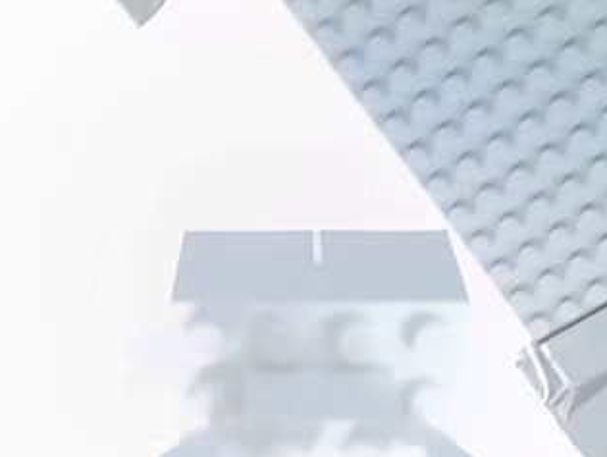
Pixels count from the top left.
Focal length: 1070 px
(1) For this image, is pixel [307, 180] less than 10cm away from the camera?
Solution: no
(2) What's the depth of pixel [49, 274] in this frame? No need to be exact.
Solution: ~28cm
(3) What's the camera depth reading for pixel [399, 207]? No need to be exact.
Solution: ~24cm
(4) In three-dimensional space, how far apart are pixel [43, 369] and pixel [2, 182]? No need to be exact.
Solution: ~6cm
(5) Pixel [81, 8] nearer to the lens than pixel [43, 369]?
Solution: yes
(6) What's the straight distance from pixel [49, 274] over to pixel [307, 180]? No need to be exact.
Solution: ~8cm
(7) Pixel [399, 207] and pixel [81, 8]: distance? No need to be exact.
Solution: ~9cm
